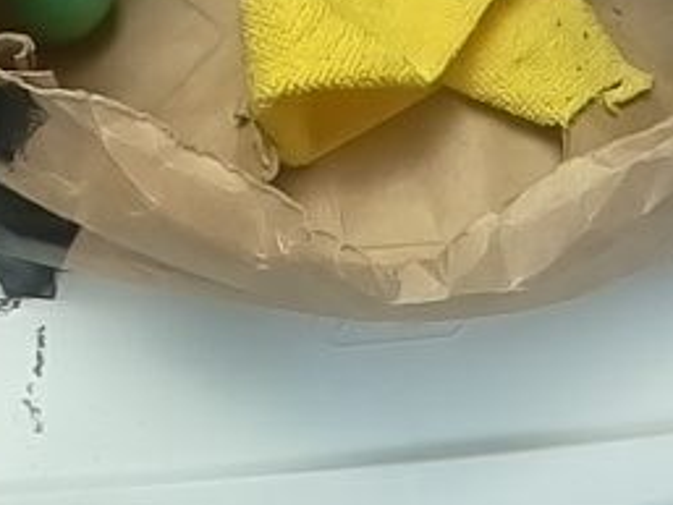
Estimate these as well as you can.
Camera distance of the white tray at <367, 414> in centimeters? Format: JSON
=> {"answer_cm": 28.3}
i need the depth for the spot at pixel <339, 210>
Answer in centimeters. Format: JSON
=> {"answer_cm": 29.2}
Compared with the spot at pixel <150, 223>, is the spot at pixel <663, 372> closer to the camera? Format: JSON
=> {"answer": false}
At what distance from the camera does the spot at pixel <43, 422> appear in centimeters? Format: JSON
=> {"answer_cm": 28.0}
